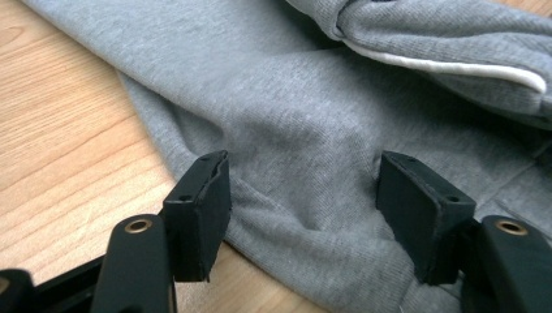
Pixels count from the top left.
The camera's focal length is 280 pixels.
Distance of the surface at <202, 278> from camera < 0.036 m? no
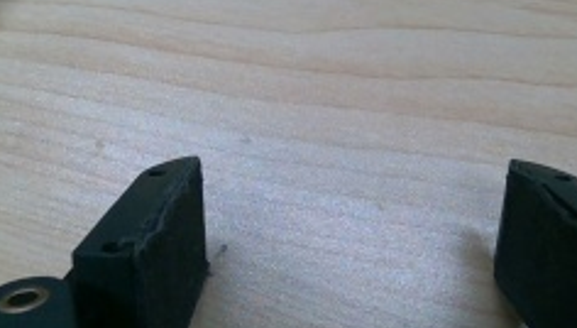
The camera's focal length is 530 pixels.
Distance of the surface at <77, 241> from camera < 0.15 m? yes
